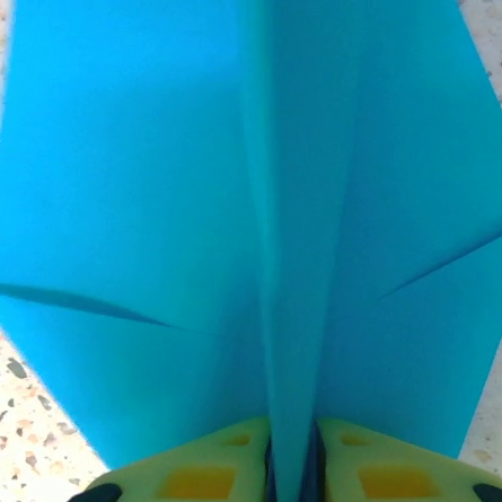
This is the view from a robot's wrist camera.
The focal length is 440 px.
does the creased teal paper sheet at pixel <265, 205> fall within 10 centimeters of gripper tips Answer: Yes
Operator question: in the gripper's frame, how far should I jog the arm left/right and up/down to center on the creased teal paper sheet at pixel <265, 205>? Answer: Left 0.6 centimeters, up 4.7 centimeters
